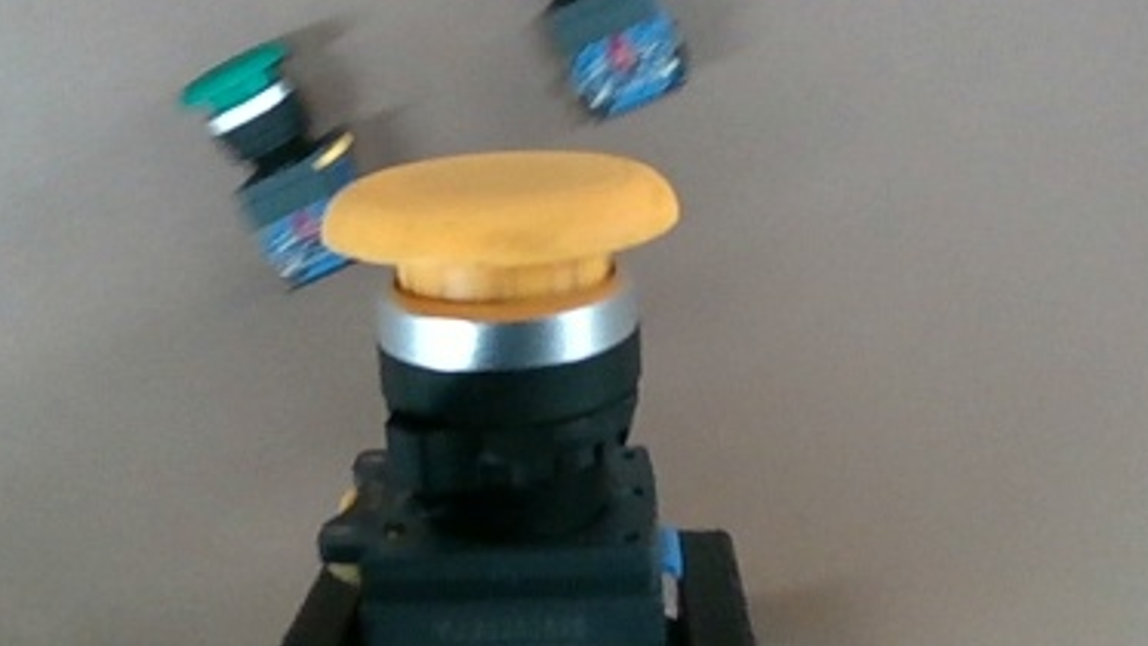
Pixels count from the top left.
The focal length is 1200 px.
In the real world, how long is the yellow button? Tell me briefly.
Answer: 3.8 cm, roughly.
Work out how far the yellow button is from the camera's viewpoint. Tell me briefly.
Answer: Close to 12.4 cm.
